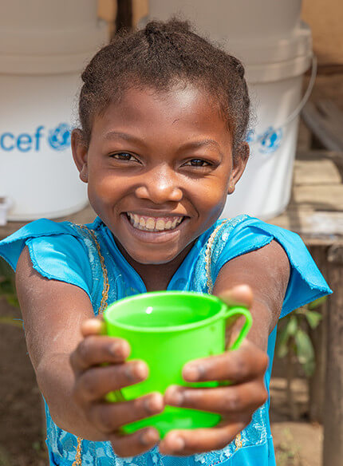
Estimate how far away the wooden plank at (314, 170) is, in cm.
297.3
